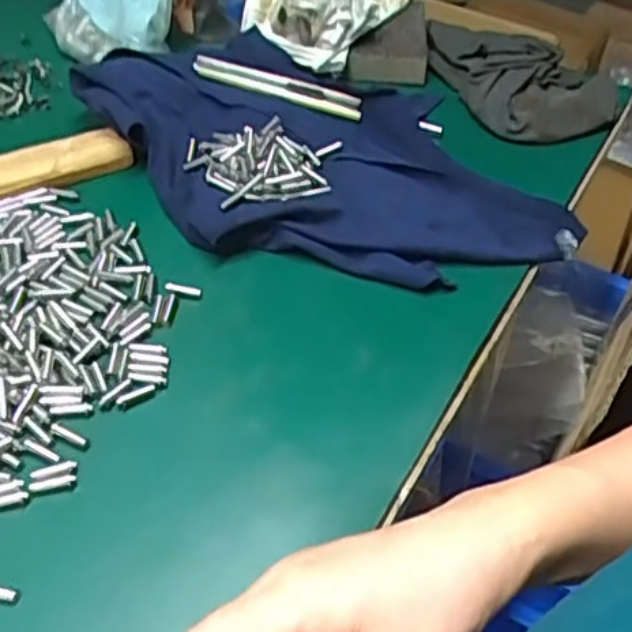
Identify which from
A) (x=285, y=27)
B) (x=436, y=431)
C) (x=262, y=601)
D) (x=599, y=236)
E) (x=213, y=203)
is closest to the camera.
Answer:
(x=262, y=601)

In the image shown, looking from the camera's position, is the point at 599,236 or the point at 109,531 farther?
the point at 599,236

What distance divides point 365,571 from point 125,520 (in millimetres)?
152

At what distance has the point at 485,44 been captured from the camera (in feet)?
2.122

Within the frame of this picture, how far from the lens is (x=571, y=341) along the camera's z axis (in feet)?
2.403

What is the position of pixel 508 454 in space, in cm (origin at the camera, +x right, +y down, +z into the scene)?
(17.1, 12.3, 69.9)

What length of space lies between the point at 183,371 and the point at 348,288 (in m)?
0.116

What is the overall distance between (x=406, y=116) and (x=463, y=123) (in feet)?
0.177

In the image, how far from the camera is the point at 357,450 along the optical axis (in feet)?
1.336

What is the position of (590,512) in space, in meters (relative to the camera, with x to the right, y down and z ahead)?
(0.103, 0.074, 0.296)

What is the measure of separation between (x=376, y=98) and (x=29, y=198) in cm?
25.9

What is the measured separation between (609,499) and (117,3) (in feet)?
1.704

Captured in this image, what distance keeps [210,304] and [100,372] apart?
79 mm

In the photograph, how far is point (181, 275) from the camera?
0.485 metres

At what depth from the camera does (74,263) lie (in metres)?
0.486

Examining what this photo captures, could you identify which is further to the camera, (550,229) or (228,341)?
(550,229)

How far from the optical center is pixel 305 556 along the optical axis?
0.896 ft

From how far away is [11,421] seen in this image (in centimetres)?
40.5

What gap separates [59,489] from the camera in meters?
0.385

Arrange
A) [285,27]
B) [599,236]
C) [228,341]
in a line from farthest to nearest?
[599,236], [285,27], [228,341]

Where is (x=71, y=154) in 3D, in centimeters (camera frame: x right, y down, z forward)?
(-16.6, -11.0, 54.6)

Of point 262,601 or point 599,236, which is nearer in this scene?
point 262,601

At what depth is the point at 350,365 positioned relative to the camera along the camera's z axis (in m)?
0.444
